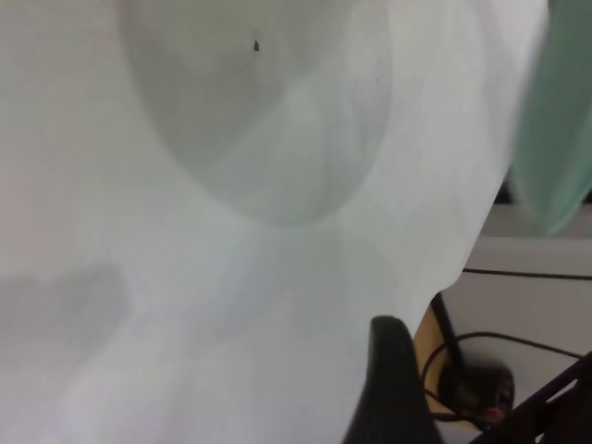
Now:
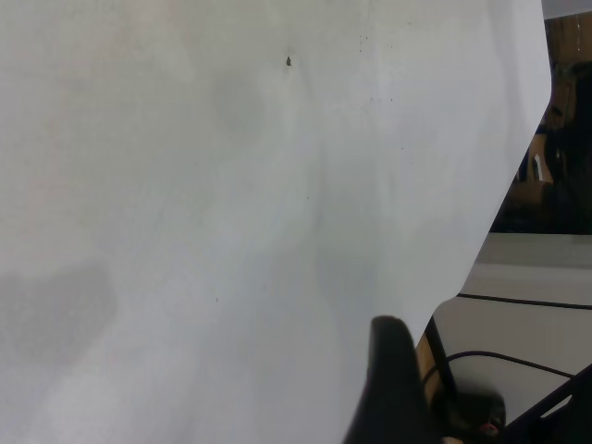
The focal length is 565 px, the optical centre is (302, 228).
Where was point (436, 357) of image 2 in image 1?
[444, 334]
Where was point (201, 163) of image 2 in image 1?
[158, 164]
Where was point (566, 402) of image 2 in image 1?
[571, 387]
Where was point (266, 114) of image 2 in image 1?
[233, 105]
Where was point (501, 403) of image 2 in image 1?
[510, 376]
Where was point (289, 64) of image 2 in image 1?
[256, 49]
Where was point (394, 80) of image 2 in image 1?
[380, 60]
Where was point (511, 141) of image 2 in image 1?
[511, 117]
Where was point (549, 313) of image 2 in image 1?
[558, 286]
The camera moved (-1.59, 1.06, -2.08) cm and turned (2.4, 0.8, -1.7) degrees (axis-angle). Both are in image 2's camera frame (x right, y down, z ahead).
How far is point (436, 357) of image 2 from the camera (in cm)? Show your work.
In image 1: (444, 334)
Lens distortion: small
Without the rotation = (444, 334) rotated by (-2.4, -0.8, 1.7) degrees = (433, 362)
Shift in y = 362 − 357 = 5 px, too small to triangulate
Depth ≈ 203.6 cm
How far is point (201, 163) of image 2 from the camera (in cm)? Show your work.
In image 1: (158, 164)
Lens distortion: small
Without the rotation = (158, 164) rotated by (-2.4, -0.8, 1.7) degrees = (152, 183)
Shift in x = 152 − 201 = -49 px
Pixels from centre = 152 − 302 = -150 px
Depth = (focal length × move right − pixels from centre × move ahead) ÷ shift = (565 × (-1.59) − (-150) × (-2.08)) ÷ (-49) = (-898.35 − 312) ÷ (-49) = -1210.35 ÷ (-49) = 24.7 cm
